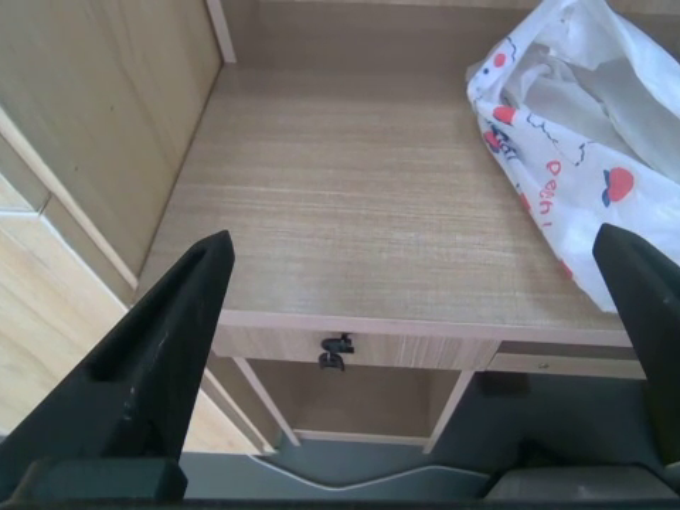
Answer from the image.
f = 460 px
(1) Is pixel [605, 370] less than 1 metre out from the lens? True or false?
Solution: True.
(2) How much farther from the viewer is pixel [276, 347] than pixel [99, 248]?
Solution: Roughly 0.105 metres.
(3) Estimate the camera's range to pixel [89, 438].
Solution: Somewhere near 0.072 metres.
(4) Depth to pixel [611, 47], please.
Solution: Roughly 0.452 metres from the viewpoint.
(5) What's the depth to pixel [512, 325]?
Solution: It's 0.350 metres away.
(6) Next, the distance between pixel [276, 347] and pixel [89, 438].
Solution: Just about 0.388 metres.
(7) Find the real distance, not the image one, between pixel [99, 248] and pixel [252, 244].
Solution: roughly 0.114 metres
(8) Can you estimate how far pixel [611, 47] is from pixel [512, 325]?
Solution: They're about 0.316 metres apart.
